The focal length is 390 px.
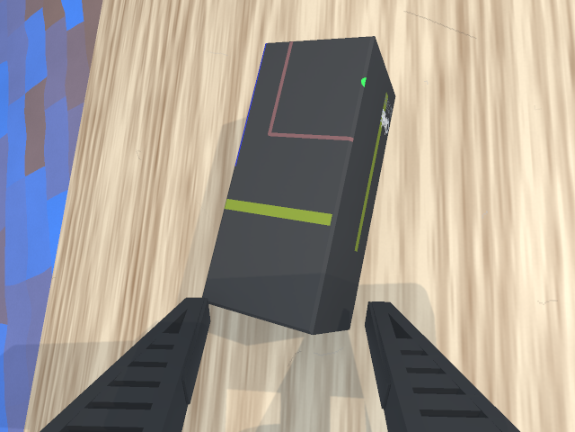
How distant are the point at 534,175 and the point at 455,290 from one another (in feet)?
0.13

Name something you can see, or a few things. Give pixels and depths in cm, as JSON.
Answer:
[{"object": "box", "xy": [305, 185], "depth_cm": 10.1}]

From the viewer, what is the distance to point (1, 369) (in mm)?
185

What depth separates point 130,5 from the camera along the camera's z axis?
0.20m

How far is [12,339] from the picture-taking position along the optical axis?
0.611ft

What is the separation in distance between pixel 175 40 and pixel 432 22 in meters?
0.12

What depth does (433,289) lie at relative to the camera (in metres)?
0.12

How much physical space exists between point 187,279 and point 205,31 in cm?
11.1

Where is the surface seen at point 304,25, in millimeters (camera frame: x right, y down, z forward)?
(7, -75, 155)

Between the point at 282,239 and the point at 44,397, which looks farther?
the point at 44,397

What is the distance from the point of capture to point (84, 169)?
0.627ft

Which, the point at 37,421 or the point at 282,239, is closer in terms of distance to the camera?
the point at 282,239

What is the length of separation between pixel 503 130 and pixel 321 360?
0.09 metres

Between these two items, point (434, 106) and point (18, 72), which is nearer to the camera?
point (434, 106)

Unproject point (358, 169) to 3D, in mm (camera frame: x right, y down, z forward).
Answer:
(19, -13, 107)

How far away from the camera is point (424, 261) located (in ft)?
0.39

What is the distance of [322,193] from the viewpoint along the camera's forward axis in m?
0.10

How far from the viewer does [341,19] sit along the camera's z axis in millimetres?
149
